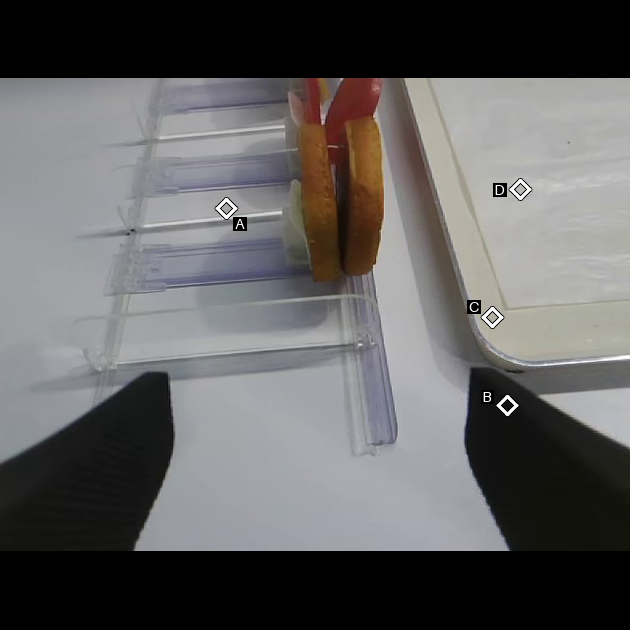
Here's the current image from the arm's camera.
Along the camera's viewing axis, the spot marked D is 37.8cm out.
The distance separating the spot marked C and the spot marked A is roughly 21.7cm.
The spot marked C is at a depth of 31.6cm.
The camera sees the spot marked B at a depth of 9.7cm.
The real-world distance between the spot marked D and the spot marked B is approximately 32.3cm.
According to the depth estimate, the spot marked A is 38.8cm from the camera.
